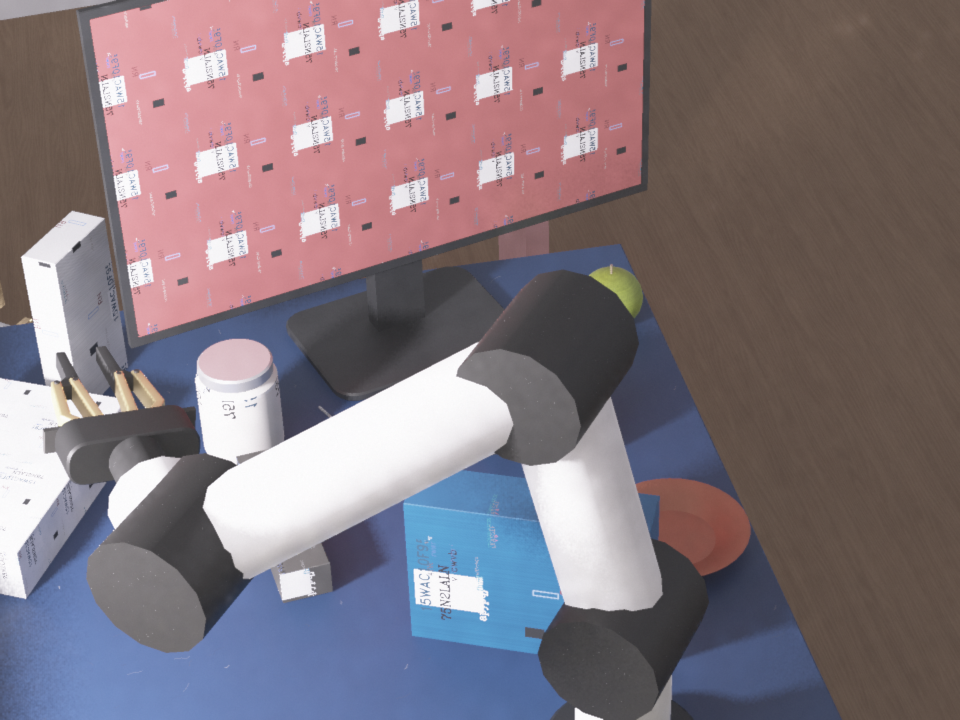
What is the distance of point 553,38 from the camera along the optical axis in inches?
83.92

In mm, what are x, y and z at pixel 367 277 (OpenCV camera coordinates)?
(-119, -87, 2221)

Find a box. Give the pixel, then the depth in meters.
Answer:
[75,299], 2.091 meters

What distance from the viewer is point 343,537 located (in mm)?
1989

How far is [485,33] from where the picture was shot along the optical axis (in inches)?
82.24

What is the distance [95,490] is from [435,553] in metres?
0.409

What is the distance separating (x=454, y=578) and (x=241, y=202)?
0.467 meters

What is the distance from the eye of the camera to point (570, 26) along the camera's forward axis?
2.134 metres

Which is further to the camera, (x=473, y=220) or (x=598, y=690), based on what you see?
(x=473, y=220)

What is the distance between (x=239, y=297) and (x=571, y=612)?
2.147 ft

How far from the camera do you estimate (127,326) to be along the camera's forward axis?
6.809ft

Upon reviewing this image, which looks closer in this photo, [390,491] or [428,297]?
[390,491]

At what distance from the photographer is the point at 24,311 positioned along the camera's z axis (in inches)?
142.15

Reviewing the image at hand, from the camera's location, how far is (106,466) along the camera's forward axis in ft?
5.331

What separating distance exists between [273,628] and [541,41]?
659 millimetres

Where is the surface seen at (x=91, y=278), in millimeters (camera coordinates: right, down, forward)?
(-390, -82, 2111)

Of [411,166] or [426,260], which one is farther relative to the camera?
[426,260]

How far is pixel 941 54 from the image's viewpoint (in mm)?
4254
